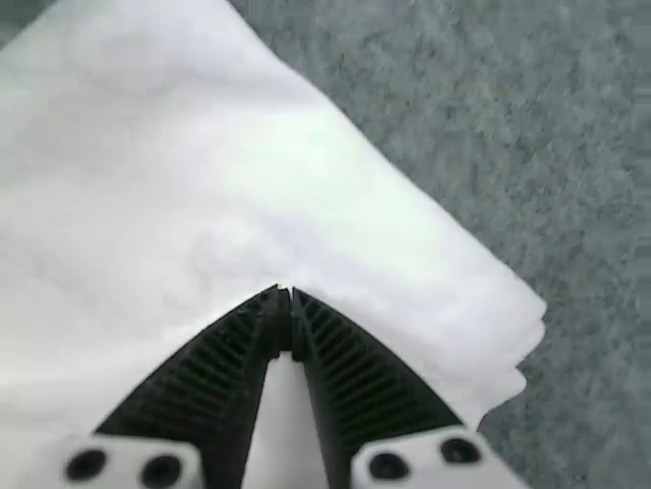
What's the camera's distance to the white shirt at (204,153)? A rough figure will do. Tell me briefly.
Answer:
Somewhere near 154 mm.
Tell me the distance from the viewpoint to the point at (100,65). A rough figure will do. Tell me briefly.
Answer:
151 mm.
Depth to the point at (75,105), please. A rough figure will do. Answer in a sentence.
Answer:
It's roughly 152 mm from the lens.
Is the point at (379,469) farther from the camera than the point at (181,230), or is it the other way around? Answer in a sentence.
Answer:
The more distant is the point at (181,230).
